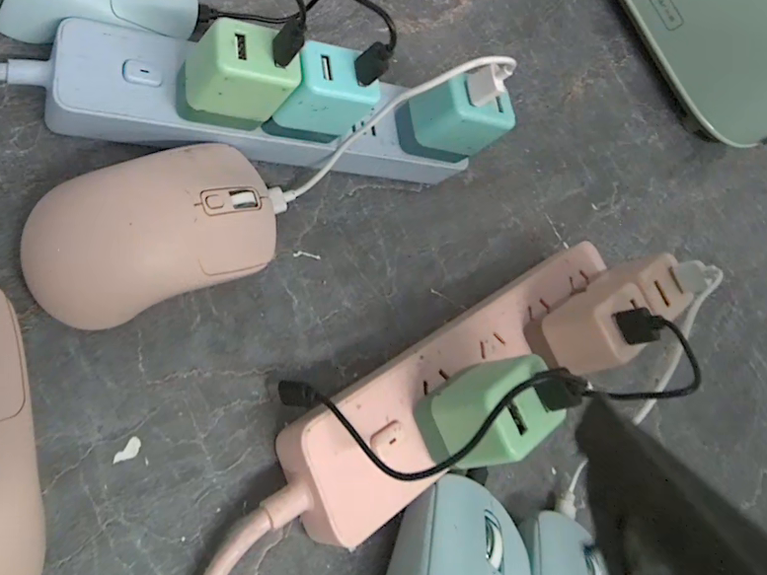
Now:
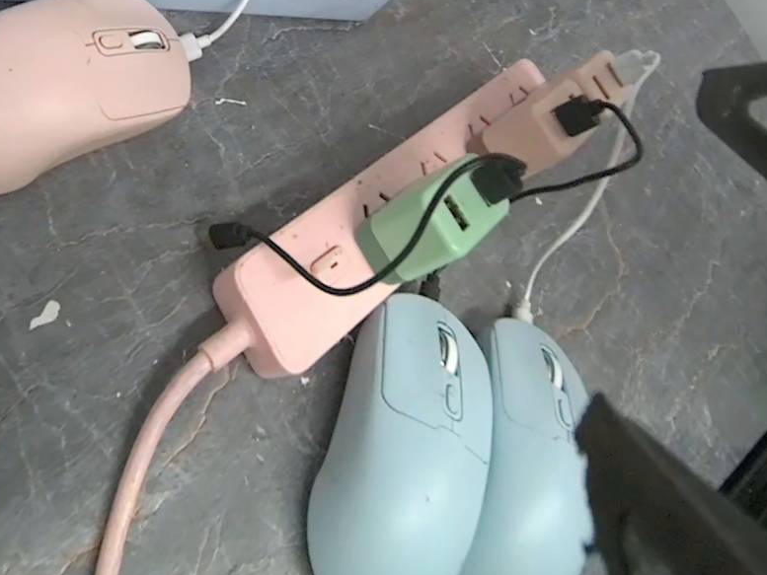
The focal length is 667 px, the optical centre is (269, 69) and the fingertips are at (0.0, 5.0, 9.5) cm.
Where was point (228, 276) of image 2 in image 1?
[293, 436]
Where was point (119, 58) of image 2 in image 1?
[221, 218]
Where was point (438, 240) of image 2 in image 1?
[498, 442]
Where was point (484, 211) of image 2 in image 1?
[542, 416]
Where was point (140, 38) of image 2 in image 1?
[239, 198]
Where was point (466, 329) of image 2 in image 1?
[511, 520]
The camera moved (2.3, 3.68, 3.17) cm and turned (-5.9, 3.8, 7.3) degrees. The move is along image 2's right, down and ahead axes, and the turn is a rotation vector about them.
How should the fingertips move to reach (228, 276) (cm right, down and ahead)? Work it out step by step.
Match in image 1: (293, 436)
Lens distortion: small, but non-square pixels can throw off triangulation
Depth ~ 24.6 cm
Right of the camera ~ -1.5 cm
Down from the camera ~ 7.2 cm
Offset = (right, down, depth) - fingertips = (-1.5, 7.2, 24.6) - (0.0, 5.0, 9.5) = (-1.5, 2.2, 15.1) cm
Would the fingertips close on that exact spot? no
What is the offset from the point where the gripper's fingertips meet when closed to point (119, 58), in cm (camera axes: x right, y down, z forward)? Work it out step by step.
Match in image 1: (221, 218)
Lens distortion: small, but non-square pixels can throw off triangulation
Depth ~ 25.0 cm
Right of the camera = (x - centre x) * depth / focal length = (119 - 269) * 25.0 / 667 = -5.6 cm
Down from the camera = (y - centre y) * depth / focal length = (58 - 69) * 25.0 / 667 = -0.4 cm
Offset = (right, down, depth) - fingertips = (-5.6, -0.4, 25.0) - (0.0, 5.0, 9.5) = (-5.6, -5.4, 15.5) cm
Would the fingertips close on that exact spot? no
